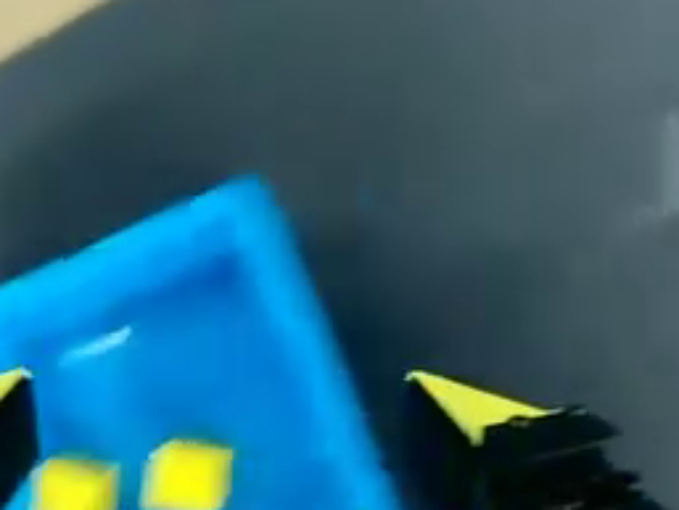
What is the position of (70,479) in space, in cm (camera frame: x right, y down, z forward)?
(-12.4, 11.5, 23.4)

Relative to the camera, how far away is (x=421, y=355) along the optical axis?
0.905 ft

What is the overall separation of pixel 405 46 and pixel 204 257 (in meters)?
0.16

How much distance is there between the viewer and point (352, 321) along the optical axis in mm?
277

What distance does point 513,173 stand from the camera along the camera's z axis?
0.29 meters

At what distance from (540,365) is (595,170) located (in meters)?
0.11

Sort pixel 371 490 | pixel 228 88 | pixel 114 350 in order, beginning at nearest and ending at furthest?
1. pixel 371 490
2. pixel 114 350
3. pixel 228 88

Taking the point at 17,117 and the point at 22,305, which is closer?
the point at 22,305

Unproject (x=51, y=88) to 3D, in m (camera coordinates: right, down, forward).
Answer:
(-0.168, -0.097, 0.285)

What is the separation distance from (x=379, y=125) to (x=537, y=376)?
157 mm

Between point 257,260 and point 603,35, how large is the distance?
0.843 ft

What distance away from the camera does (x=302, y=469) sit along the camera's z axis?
26.4 cm

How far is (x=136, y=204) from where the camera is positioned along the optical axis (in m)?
0.28

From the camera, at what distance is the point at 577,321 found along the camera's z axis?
0.28m

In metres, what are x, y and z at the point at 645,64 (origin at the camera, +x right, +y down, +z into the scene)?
(0.201, -0.108, 0.301)

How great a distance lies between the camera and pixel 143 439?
10.30 inches

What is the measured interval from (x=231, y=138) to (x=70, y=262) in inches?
4.56

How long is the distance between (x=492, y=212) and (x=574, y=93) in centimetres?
9.0

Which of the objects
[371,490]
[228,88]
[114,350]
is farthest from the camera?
[228,88]

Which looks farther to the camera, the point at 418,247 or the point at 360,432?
the point at 418,247

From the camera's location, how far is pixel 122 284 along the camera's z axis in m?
0.24

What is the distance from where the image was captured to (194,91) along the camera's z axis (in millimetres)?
287

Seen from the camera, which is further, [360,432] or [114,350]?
[114,350]
